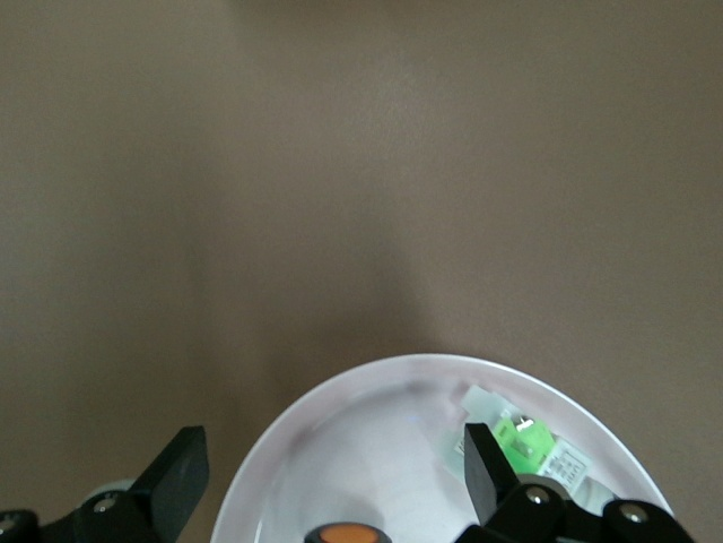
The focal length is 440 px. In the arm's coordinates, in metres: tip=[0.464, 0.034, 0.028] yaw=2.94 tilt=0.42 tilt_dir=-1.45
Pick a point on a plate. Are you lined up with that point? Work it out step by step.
Plate: pixel (355, 455)
Spot straight below the gripper: (349, 427)
Error right in the picture ≈ 0.002 m
Error up in the picture ≈ -0.012 m
Picture right, in the arm's axes = (cos(yaw), sin(yaw)) = (cos(2.94), sin(2.94)) = (-0.980, 0.200)
Picture up, in the arm's axes = (-sin(yaw), cos(yaw)) = (-0.200, -0.980)
Move = error right * picture right + error up * picture up = 0.002 * (-0.980, 0.200) + (-0.012) * (-0.200, -0.980) = (0.000, 0.012) m
New position = tip + move = (0.464, 0.034) + (0.000, 0.012) = (0.464, 0.046) m
Length of the move = sqrt(0.000^2 + 0.012^2) = 0.012 m
Lined up (within 0.02 m)? 0.012 < 0.02, so yes
